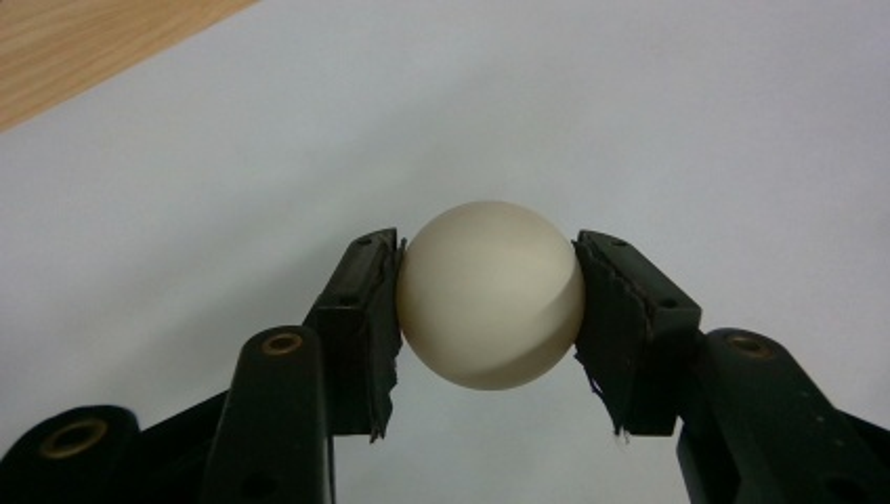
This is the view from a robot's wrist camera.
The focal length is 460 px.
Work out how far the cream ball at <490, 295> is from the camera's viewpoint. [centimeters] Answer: Approximately 8.4 centimeters.
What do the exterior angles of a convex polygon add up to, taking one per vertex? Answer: 360 degrees
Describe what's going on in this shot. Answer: A dark two-jaw gripper is holding a smooth, off-white ball between its worn, ragged-edged pads. Behind it is a plain whitish surface with soft shadows, and a patch of light wood grain shows in the top left corner.
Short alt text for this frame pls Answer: Robot gripper holding a cream ball
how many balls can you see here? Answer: There's just one ball.
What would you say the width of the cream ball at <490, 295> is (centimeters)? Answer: It's about 3.7 centimeters across.
